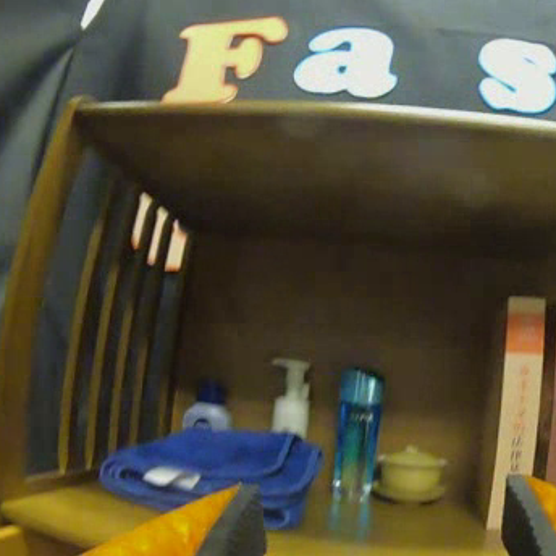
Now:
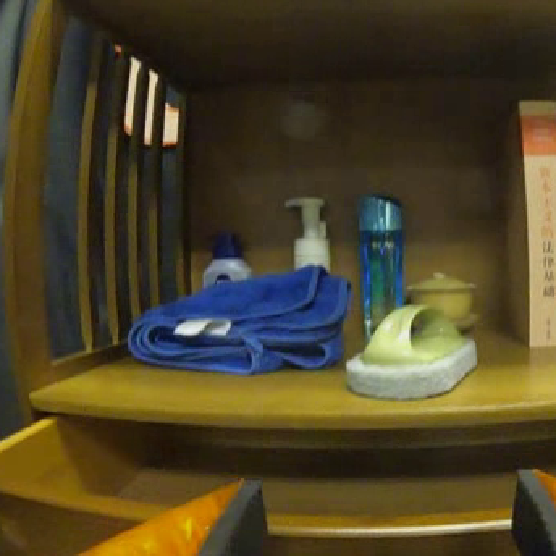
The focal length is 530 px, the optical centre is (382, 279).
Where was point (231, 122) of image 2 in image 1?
[231, 269]
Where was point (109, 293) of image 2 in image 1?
[90, 414]
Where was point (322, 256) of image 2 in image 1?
[300, 418]
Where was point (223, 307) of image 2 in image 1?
[196, 460]
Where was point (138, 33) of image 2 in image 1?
[149, 173]
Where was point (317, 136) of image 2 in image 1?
[312, 296]
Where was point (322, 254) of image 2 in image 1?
[301, 416]
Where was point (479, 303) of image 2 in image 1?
[447, 477]
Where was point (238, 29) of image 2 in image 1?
[248, 188]
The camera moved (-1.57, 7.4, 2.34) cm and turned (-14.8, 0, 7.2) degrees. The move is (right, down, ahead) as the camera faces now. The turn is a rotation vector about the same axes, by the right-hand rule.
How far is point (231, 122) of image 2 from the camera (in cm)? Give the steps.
In image 1: (231, 269)
Lens distortion: too large to triangulate
Estimated depth ≈ 70.1 cm
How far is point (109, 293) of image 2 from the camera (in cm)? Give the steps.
In image 1: (90, 414)
Lens distortion: too large to triangulate
Estimated depth ≈ 49.1 cm
